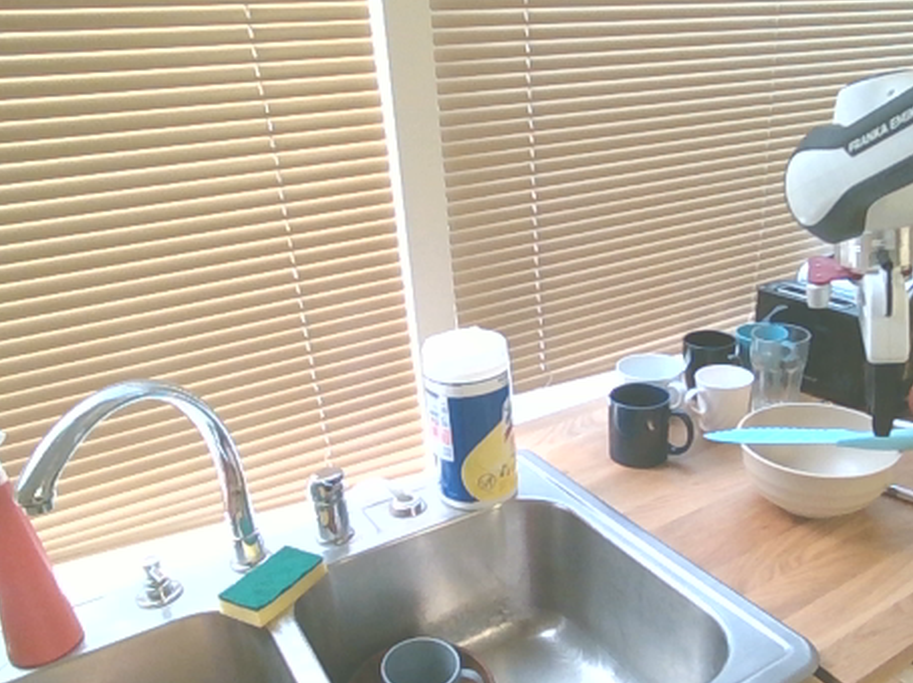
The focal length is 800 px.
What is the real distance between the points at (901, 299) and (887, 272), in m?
0.029
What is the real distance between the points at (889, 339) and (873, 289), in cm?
4.9
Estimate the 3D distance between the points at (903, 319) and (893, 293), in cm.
2.6
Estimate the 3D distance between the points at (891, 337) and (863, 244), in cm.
9.8
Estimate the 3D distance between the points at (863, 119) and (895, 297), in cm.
19.7
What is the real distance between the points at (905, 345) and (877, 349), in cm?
2.4
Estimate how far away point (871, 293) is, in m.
0.743
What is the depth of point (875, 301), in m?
0.742
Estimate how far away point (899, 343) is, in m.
0.743
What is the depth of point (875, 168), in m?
0.600
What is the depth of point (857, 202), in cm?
63.3
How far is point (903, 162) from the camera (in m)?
0.572
